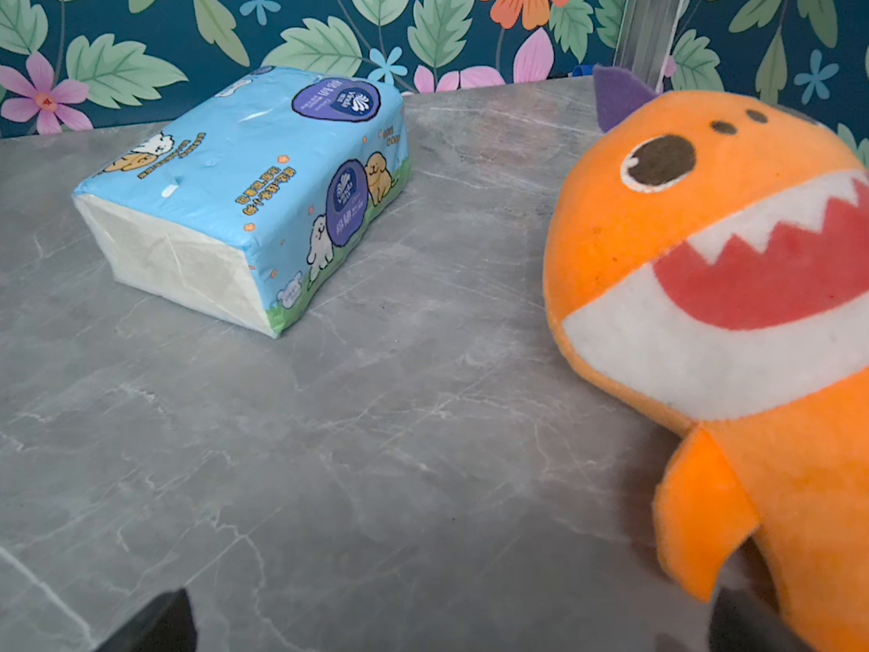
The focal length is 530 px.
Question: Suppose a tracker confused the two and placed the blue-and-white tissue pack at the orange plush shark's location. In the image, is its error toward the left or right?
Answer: right

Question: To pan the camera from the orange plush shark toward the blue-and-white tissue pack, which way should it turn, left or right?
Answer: left

